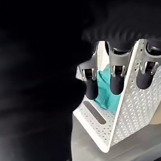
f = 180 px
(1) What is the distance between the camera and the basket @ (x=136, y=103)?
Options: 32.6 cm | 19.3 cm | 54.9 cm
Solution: 32.6 cm
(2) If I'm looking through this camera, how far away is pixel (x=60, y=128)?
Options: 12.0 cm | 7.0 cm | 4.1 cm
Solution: 7.0 cm
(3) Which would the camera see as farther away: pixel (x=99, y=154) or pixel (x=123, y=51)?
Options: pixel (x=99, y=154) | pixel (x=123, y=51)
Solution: pixel (x=99, y=154)
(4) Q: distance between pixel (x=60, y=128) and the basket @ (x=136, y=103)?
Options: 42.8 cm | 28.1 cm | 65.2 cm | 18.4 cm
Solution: 28.1 cm
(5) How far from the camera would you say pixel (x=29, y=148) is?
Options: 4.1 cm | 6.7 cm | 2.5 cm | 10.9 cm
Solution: 6.7 cm
